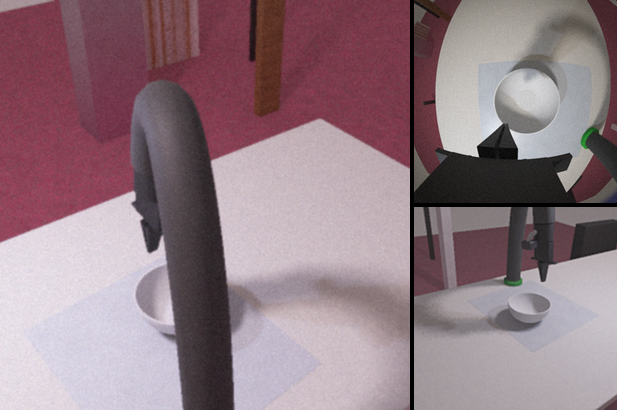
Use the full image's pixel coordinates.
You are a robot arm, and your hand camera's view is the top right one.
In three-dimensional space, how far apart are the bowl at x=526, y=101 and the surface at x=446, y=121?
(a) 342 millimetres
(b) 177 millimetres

(a)

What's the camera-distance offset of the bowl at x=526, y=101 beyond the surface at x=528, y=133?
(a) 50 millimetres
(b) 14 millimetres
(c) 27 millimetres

(a)

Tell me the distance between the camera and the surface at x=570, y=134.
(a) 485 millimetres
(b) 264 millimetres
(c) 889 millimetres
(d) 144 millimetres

(b)

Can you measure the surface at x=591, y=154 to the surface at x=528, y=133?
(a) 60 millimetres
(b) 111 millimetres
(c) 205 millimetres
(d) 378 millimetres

(d)

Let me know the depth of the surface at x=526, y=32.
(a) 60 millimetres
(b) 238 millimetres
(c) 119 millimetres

(b)

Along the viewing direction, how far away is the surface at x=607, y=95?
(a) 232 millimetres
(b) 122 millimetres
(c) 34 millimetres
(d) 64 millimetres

(a)

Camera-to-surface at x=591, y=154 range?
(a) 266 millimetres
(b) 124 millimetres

(a)

